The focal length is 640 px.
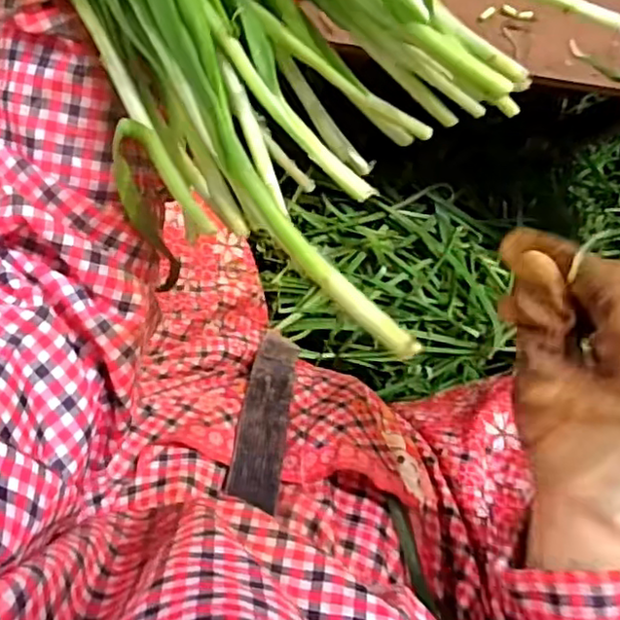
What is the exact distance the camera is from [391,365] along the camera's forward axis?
784 mm

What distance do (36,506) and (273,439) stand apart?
20.3cm

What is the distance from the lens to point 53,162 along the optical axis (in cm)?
26.6

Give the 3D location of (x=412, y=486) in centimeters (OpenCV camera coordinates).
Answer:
(6.1, 11.2, 45.6)

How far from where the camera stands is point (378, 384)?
81.0cm

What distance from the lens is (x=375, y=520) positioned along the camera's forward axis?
1.364ft

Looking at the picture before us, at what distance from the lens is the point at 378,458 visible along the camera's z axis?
42.1 centimetres

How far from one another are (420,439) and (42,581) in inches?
13.90

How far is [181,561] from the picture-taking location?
0.801 feet

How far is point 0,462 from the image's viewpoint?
0.212m

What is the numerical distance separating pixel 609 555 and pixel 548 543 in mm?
23

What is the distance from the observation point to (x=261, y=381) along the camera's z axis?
46.4 cm

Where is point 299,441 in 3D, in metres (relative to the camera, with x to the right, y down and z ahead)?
(-0.012, 0.080, 0.425)

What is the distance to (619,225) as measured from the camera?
83.3cm

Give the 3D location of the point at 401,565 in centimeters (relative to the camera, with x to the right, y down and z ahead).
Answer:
(4.7, 14.5, 40.8)
